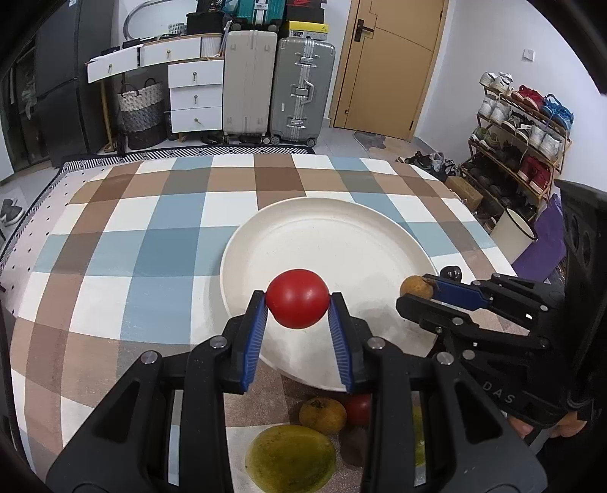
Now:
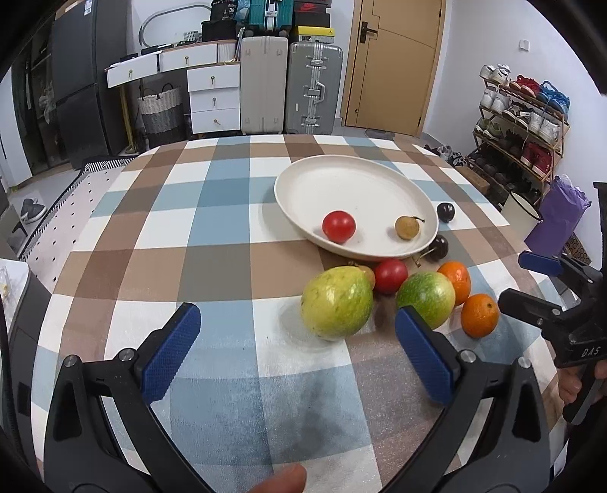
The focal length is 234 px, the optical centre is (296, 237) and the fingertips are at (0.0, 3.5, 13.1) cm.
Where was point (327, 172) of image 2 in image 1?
[302, 222]
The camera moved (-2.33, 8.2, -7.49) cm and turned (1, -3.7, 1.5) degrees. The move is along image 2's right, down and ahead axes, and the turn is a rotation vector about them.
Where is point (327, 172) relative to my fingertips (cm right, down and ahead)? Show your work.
In image 1: (302, 222)
Lens distortion: small
With the camera's turn undone = (302, 222) rotated by (-1, 3.7, -1.5) degrees = (317, 226)
Disparity in y = 226 - 172 = 54 px
Pixels from centre = 226 - 237 = -11 px
Depth = (focal length * move down - pixels from centre * move ahead) / disparity = (234 * 8.2 - (-11) * (-7.49)) / 54 = (1918.8 - 82.39) / 54 = 1836.41 / 54 = 34.0 cm
Right of the camera ≈ 4.6 cm
Down from the camera ≈ -9.8 cm
From the fingertips = (right, down, depth) - fingertips = (4.6, -9.8, 34.0) - (0.0, 3.5, 13.1) = (4.6, -13.3, 20.9) cm
Between the fingers? no
